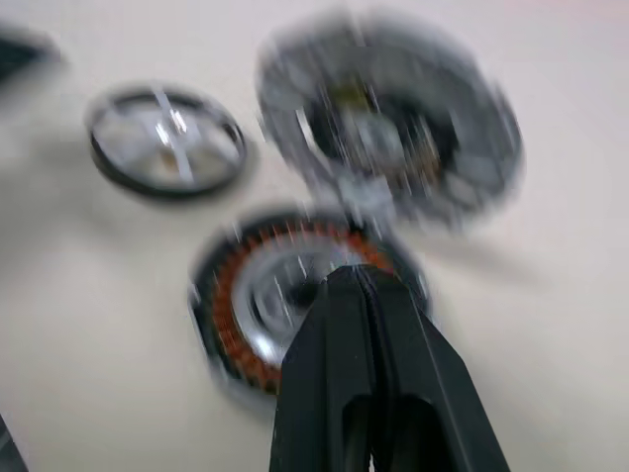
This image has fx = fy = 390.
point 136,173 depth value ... 19.4 centimetres
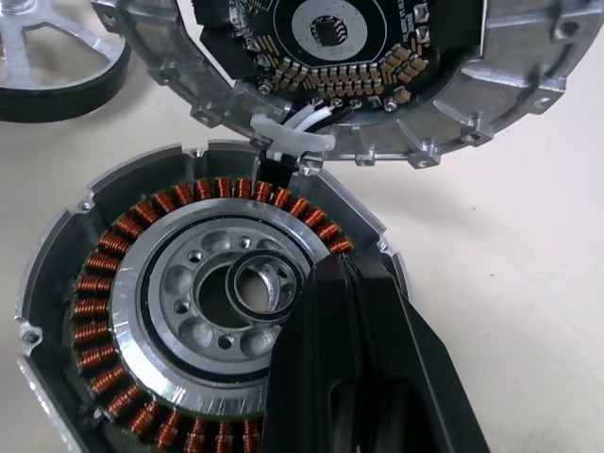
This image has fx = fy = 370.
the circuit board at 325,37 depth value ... 8.2 centimetres
